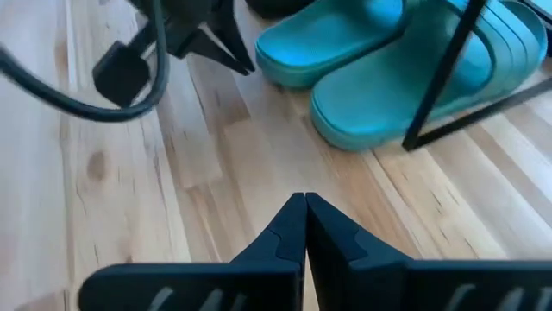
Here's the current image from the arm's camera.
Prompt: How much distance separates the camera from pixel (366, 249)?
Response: 6.4 centimetres.

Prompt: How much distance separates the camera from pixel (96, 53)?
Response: 33.6 centimetres.

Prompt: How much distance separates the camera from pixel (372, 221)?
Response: 22.5 centimetres.

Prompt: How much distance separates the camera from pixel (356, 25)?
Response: 29.6 centimetres.

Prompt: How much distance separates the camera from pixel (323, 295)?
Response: 7.9 centimetres.

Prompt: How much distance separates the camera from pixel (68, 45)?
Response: 34.6 centimetres.

